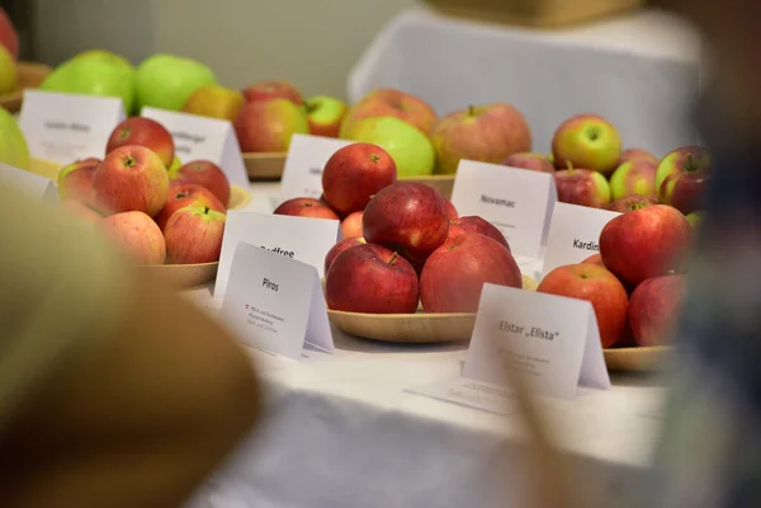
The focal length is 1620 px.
The estimate for the length of the white label card at (537, 342) is 0.3 ft.
For the red apple at (466, 273), the width is 0.2 ft.
The physical length of the small green apple at (397, 144) comes to roughly 0.3 ft.
